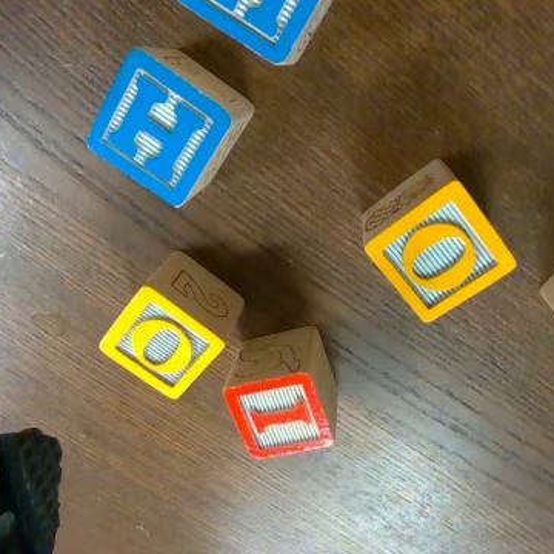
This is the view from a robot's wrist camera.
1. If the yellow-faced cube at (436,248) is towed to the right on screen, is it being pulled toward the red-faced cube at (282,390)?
no
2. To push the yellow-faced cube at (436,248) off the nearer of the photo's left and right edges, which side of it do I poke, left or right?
left
